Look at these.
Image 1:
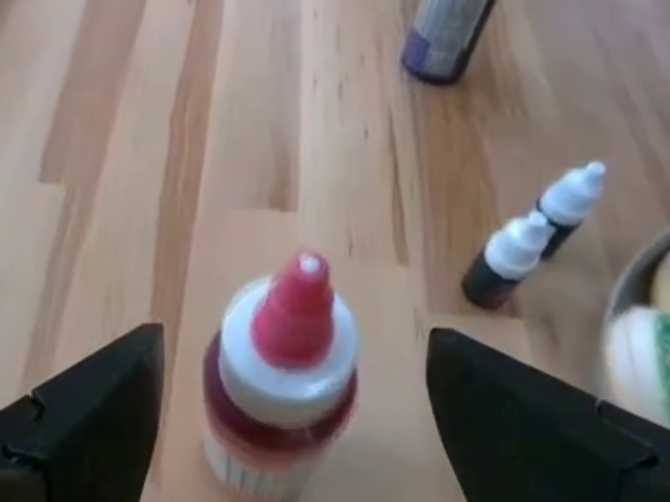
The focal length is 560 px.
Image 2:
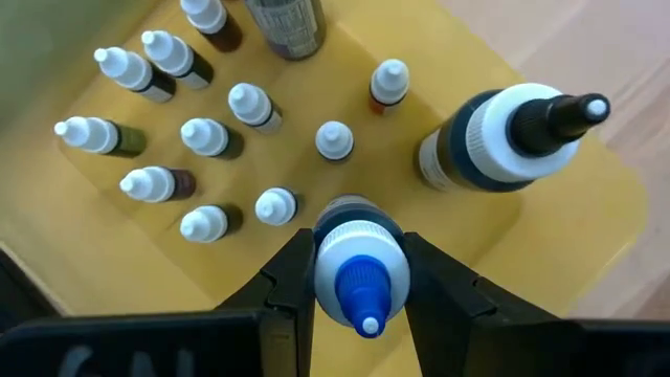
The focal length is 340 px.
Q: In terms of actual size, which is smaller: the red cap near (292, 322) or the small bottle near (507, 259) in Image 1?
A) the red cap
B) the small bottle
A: A)
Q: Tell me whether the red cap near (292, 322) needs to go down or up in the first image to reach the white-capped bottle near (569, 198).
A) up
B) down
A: A)
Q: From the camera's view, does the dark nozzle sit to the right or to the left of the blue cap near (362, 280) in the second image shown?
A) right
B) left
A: A)
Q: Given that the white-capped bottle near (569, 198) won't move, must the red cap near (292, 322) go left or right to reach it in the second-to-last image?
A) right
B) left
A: A)
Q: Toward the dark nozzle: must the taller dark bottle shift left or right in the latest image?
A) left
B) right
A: B)
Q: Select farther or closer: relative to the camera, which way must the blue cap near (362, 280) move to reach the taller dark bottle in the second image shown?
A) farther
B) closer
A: A)
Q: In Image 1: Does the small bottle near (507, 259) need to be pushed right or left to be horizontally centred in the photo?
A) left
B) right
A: A)
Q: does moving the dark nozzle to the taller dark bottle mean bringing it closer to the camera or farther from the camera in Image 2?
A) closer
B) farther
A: B)
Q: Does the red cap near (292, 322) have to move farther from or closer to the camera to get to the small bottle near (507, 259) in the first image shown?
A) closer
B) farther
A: B)
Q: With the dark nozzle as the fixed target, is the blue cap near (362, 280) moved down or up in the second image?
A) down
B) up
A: B)
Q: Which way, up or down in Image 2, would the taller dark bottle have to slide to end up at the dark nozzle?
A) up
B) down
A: B)
